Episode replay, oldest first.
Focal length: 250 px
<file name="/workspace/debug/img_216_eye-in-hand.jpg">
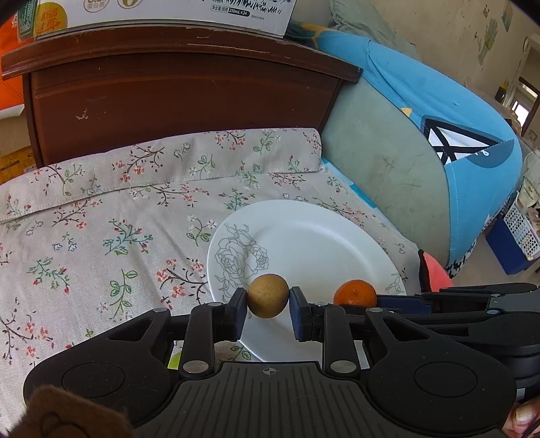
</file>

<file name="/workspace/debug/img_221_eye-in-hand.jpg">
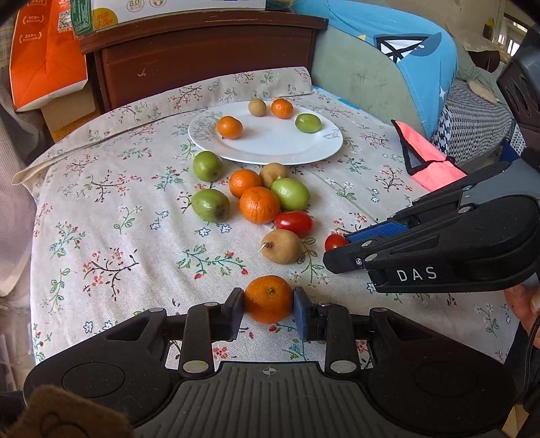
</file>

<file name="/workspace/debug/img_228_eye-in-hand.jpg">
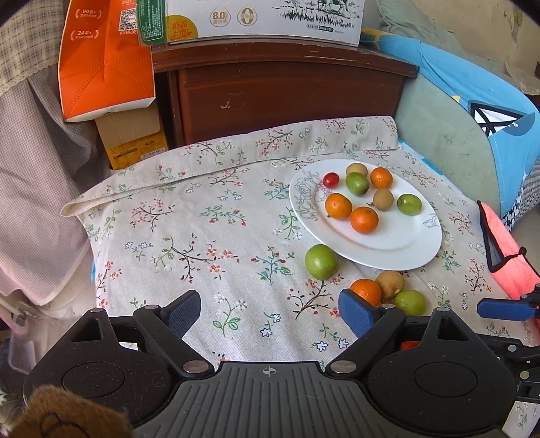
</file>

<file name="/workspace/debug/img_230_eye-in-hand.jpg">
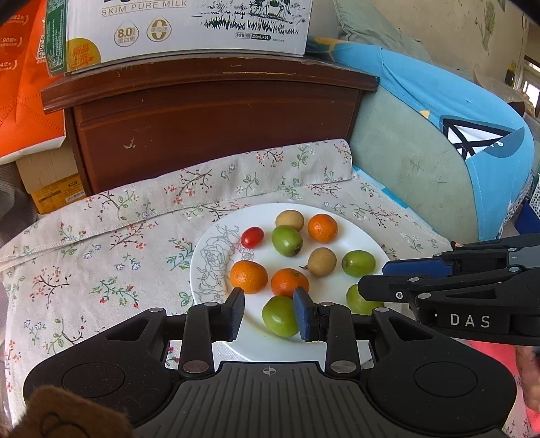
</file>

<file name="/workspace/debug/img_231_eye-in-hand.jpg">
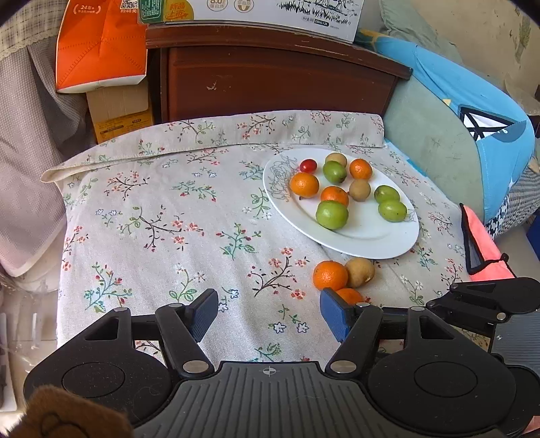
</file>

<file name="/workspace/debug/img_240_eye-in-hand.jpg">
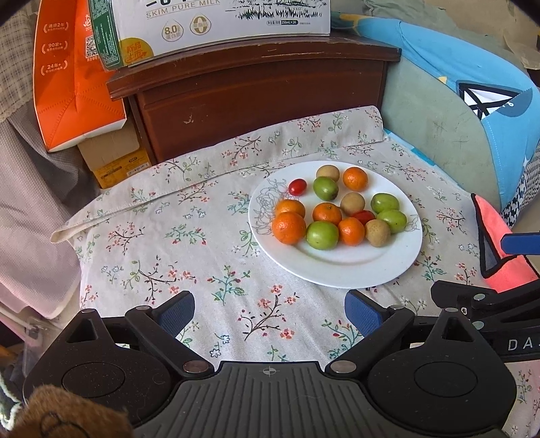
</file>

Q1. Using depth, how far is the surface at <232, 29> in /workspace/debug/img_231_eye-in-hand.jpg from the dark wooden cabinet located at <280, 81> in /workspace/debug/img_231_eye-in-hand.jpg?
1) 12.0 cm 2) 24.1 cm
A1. 1) 12.0 cm

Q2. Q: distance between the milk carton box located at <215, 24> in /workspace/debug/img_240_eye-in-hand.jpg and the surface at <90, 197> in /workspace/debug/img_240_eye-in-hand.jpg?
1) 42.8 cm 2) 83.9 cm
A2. 1) 42.8 cm

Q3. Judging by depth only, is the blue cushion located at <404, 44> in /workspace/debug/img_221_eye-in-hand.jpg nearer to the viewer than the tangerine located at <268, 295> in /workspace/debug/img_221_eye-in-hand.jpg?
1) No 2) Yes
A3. 1) No

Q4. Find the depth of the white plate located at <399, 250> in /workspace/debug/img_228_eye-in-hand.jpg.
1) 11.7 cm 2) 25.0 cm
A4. 2) 25.0 cm

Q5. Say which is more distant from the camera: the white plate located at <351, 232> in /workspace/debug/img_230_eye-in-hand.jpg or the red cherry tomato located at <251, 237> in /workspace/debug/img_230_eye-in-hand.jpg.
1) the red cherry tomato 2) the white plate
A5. 2) the white plate

